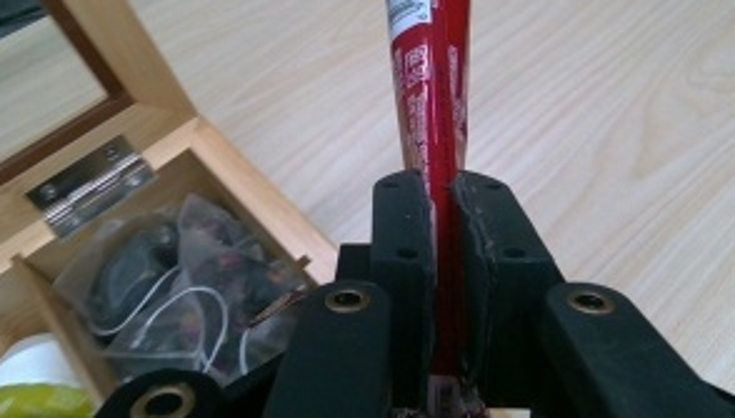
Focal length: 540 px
Q1. Estimate the camera's range to the surface at x=216, y=326. [centimeters]
A1. 18.1 centimetres

Q2. What's the distance to the surface at x=361, y=103 from the camera position? [centimeters]
A2. 31.1 centimetres

Q3. in the picture how much farther away the long red sachet at x=431, y=41 is than the surface at x=516, y=396
[centimeters]
A3. 2.8 centimetres

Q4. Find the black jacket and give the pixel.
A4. not visible

